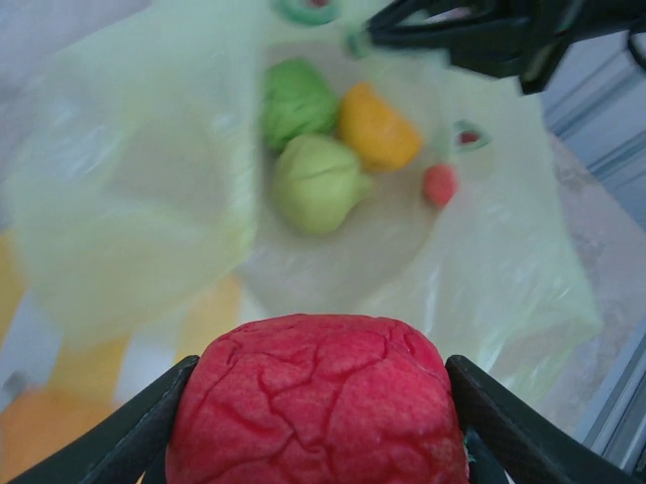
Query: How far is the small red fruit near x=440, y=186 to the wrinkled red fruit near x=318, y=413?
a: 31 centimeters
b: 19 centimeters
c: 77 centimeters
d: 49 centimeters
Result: a
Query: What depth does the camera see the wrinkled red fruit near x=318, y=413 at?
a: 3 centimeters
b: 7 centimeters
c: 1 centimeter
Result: b
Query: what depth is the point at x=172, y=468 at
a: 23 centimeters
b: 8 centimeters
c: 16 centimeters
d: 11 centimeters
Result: b
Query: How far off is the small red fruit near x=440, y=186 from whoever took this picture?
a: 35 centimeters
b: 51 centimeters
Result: a
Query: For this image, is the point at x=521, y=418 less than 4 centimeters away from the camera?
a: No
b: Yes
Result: a
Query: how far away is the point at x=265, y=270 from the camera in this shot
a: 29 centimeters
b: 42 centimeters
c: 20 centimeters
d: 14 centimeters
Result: a
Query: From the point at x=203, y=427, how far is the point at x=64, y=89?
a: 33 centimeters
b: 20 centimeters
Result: a
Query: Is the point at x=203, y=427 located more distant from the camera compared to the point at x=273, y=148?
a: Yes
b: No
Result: b
